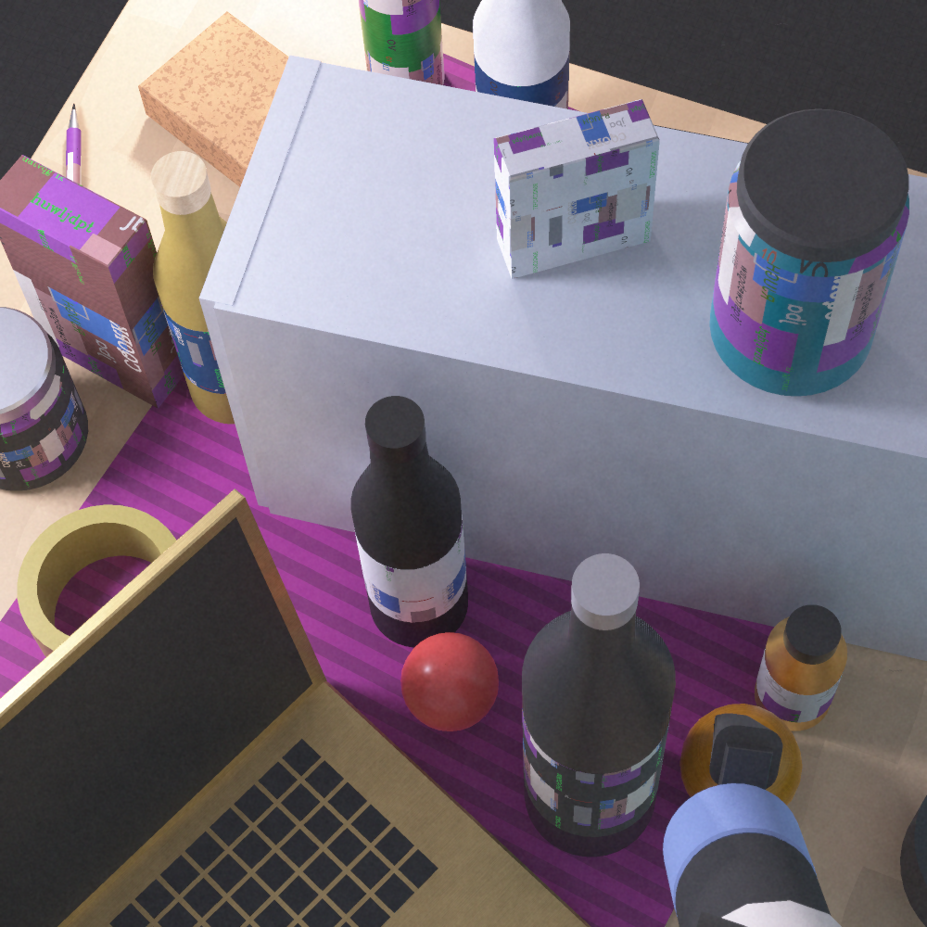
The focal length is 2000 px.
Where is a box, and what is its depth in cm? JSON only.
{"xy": [576, 187], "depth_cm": 97.2}
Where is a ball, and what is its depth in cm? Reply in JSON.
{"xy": [450, 681], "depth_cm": 113.1}
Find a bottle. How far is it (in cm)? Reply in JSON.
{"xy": [595, 715], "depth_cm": 95.8}
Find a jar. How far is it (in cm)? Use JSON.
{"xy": [807, 251], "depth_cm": 87.8}
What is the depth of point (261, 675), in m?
1.122
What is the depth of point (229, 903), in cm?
112.2
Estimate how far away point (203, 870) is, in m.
1.131
